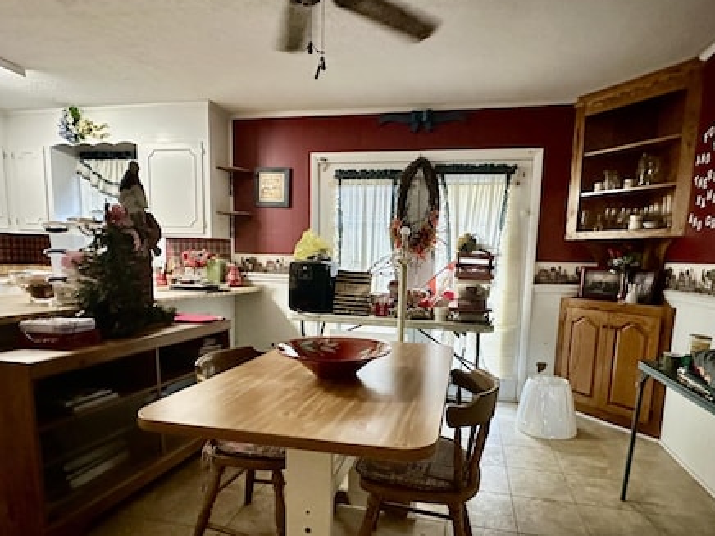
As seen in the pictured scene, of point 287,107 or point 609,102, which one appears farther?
point 287,107

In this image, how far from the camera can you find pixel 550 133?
3.53 meters

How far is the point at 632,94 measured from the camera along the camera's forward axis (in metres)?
3.02

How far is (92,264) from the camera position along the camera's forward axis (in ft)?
6.71

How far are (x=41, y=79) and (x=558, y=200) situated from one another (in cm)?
416

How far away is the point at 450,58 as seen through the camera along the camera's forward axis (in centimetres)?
287

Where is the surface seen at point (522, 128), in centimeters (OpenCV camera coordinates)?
(138, -112, 358)

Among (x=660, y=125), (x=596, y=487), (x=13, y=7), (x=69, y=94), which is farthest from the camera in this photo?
(x=69, y=94)

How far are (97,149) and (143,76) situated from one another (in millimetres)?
1446

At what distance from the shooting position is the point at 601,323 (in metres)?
2.95

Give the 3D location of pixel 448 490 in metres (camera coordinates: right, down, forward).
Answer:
(0.29, 0.71, 1.25)

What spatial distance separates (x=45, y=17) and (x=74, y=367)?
2.09 meters

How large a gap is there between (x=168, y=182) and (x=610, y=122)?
374 centimetres

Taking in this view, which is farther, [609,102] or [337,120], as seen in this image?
[337,120]

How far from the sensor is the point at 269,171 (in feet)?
13.6

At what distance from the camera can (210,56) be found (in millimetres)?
3031

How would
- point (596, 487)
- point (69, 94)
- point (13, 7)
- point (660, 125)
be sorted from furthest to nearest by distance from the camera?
point (69, 94) > point (660, 125) > point (13, 7) > point (596, 487)

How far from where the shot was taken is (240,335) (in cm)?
420

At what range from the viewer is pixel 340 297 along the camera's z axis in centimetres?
330

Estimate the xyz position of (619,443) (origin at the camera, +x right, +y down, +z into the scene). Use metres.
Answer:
(1.77, 1.19, 2.63)

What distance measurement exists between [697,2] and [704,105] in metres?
0.68

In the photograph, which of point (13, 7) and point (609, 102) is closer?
point (13, 7)

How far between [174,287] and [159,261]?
2.54 feet
